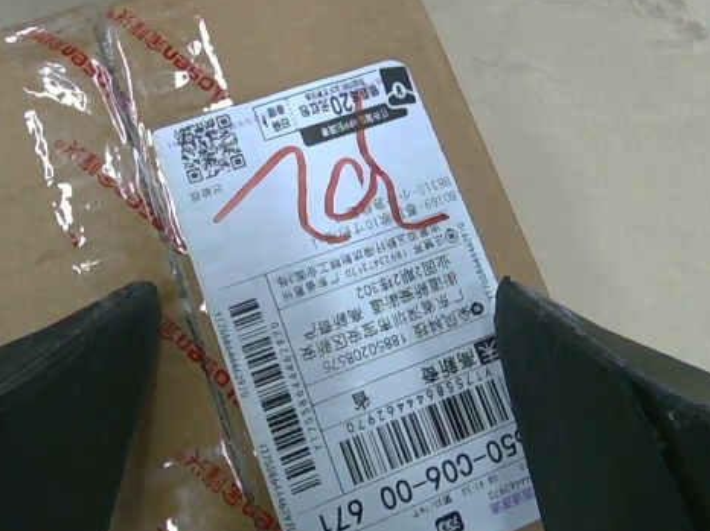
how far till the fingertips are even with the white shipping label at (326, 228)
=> 1.9 centimetres
